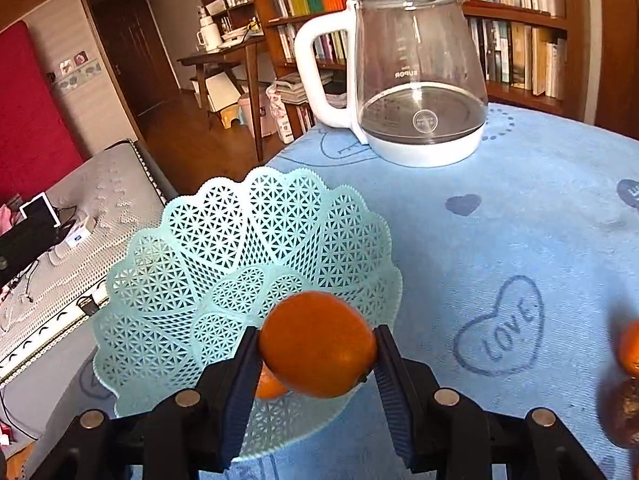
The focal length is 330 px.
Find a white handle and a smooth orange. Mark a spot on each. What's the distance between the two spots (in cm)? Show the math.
White handle: at (330, 116), depth: about 35.9 cm
Smooth orange: at (318, 345), depth: about 10.1 cm
Difference across the image: about 18.2 cm
Depth difference = 35.9 - 10.1 = 25.8 cm
Straight-line distance = sqrt(difference across the image^2 + depth difference^2) = sqrt(18.2^2 + 25.8^2) = 31.6 cm
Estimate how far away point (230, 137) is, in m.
2.540
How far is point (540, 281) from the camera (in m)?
0.204
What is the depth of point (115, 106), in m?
2.835
